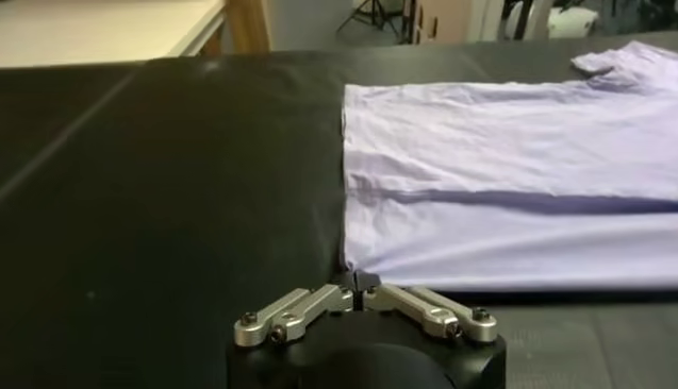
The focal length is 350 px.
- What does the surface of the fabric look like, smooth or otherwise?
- The fabric is plain with soft wrinkles and a long fold running across it.
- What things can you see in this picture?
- I can see a pale purple garment on a dark table, a metal-fingered gripper, a light-topped table and some equipment in the background.
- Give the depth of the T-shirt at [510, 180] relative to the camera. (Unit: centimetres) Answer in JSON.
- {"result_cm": 30.2}
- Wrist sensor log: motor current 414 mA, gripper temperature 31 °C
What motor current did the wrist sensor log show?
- The motor current was 414 mA.
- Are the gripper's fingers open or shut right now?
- The gripper is closed or very nearly so, with its fingertips together.
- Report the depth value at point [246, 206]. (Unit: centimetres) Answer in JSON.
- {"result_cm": 31.0}
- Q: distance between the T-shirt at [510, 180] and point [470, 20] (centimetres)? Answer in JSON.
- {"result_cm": 110.5}
